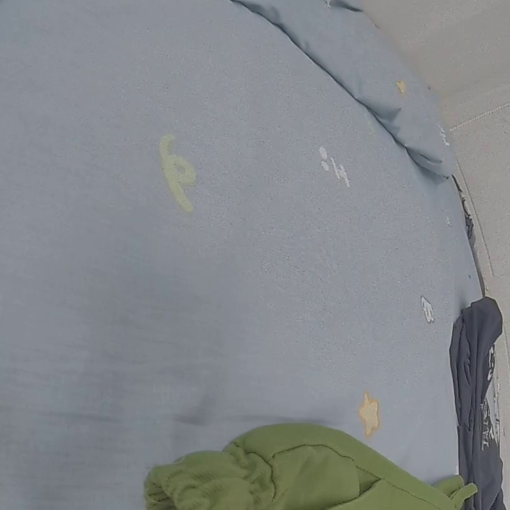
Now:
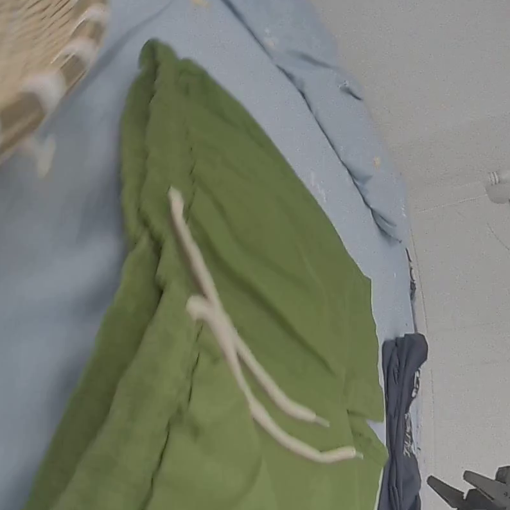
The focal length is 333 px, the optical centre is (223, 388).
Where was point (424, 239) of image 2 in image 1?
[470, 159]
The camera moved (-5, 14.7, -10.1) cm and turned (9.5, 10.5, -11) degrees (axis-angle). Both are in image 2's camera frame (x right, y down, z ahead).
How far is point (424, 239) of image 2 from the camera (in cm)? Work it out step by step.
Same point in image 1: (470, 159)
Lens distortion: too large to triangulate
Estimated depth ≈ 108.2 cm
